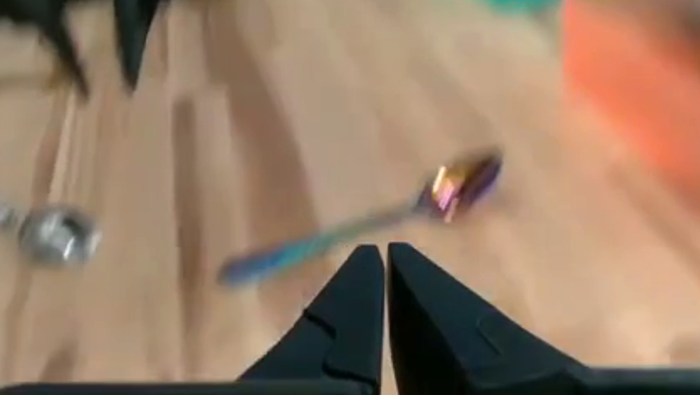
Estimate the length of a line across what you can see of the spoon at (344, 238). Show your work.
True span ≈ 16.8 cm
Edges: (243, 283), (499, 170)
Span in pixels = √((499 − 243)² + (283 − 170)²) = 280 px
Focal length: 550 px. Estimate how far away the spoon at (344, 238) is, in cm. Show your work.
Distance from the camera = focal length × true span ÷ span in pixels = 550 × 16.8 ÷ 280 = 33.0 cm
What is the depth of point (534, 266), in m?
0.295
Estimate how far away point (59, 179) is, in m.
0.386
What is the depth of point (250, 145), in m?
0.391
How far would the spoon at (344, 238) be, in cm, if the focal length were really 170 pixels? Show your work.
Distance from the camera = focal length × true span ÷ span in pixels = 170 × 16.8 ÷ 280 = 10.2 cm
